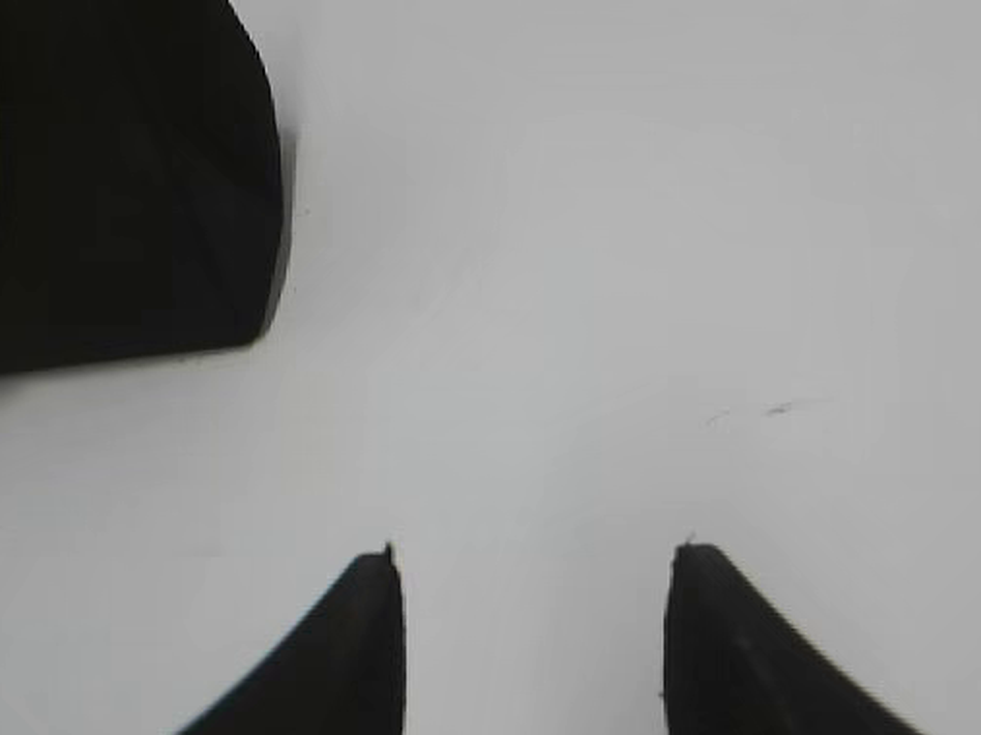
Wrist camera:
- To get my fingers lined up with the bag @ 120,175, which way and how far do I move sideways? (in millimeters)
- Around 145 mm left.
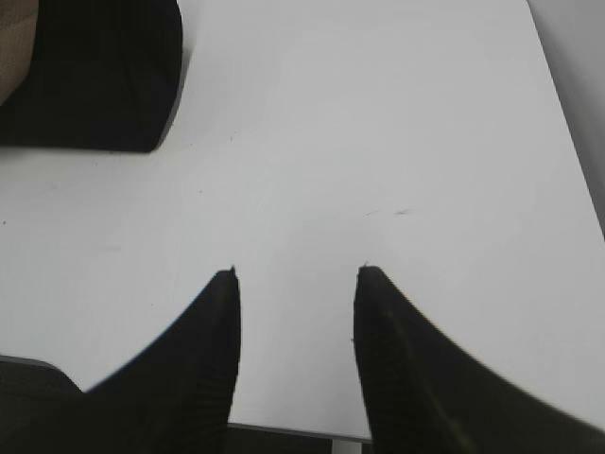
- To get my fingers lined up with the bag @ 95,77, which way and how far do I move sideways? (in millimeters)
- Around 148 mm left.
